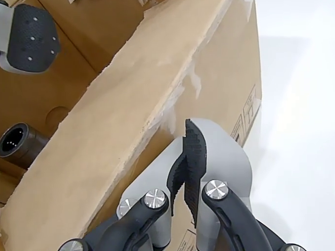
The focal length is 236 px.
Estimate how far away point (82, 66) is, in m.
0.382
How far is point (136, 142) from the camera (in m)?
0.118
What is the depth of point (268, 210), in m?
0.220
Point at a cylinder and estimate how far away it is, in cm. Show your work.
Location: (14, 143)
Edges: (10, 162), (31, 127)
Span in pixels = √((31 − 10)² + (162 − 127)²) = 41 px
Actual span ≈ 4.6 cm
Distance = focal length × actual span ÷ span in pixels = 236 × 4.6 ÷ 41 = 26.5 cm
